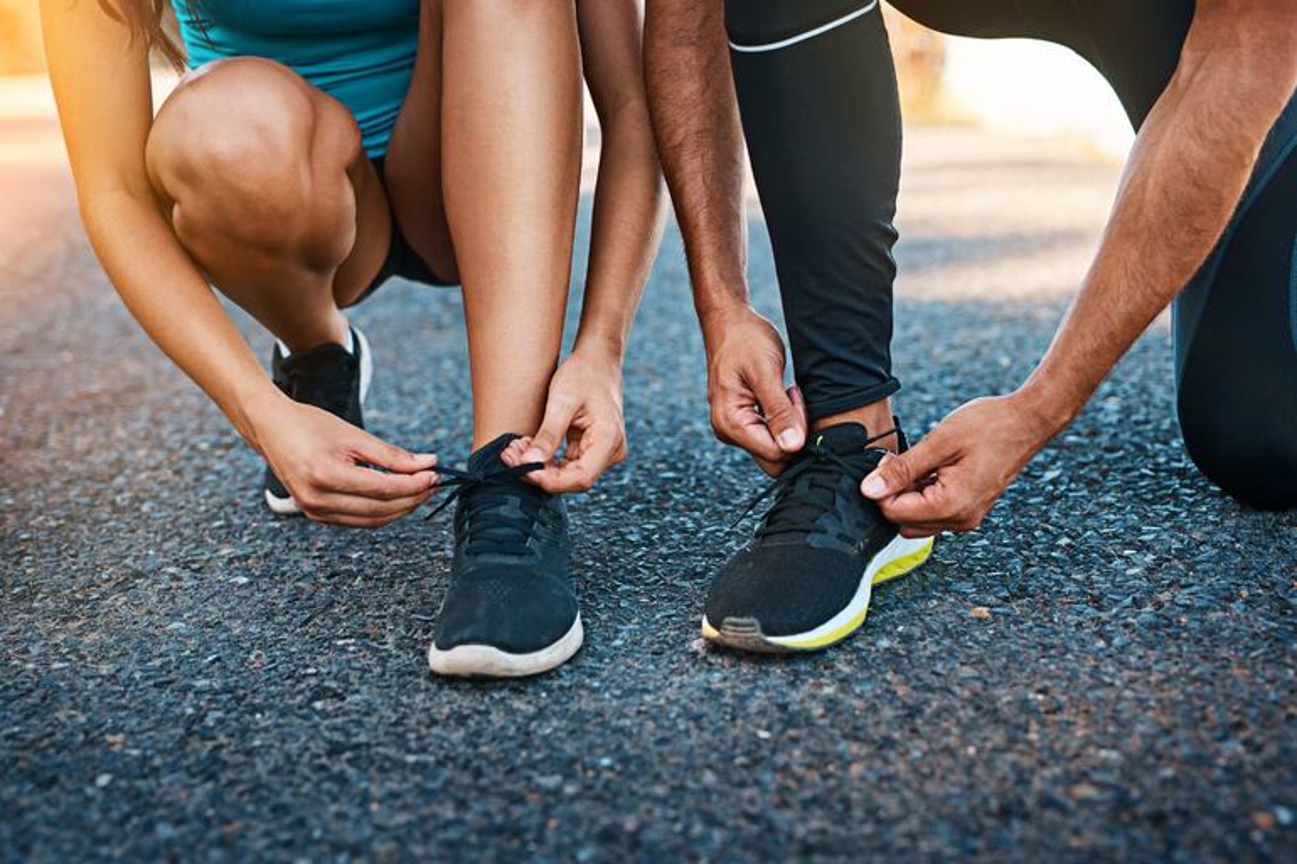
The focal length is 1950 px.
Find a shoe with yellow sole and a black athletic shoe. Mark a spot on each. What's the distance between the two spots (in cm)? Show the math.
Shoe with yellow sole: pixel (811, 553), depth: about 131.0 cm
Black athletic shoe: pixel (504, 575), depth: about 129.6 cm
Offset in the image plane: about 20.5 cm
Depth offset = 131.0 - 129.6 = 1.4 cm
Straight-line distance = sqrt(offset in the image plane^2 + depth offset^2) = sqrt(20.5^2 + 1.4^2) = 20.5 cm
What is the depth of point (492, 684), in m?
1.267
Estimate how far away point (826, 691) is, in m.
1.235
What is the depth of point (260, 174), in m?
1.409
